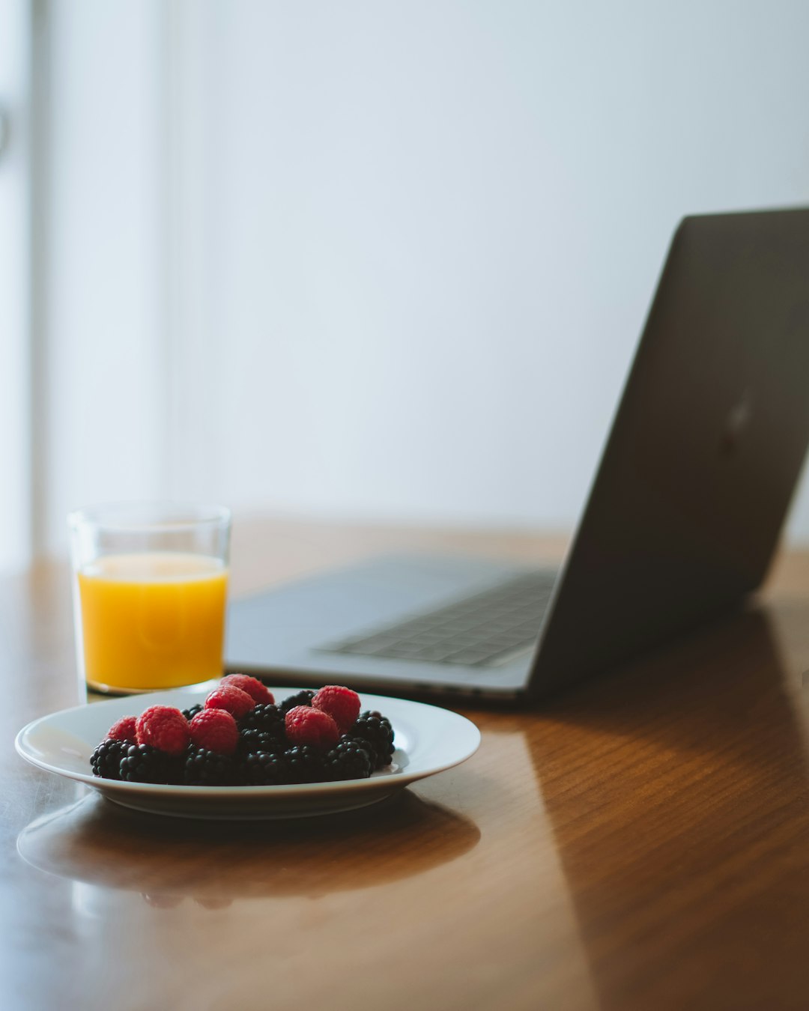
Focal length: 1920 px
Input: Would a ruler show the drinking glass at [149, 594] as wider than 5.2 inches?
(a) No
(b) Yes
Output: a
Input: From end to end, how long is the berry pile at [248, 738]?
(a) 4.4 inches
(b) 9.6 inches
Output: a
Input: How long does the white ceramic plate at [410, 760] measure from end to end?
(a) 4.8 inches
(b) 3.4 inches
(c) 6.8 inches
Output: c
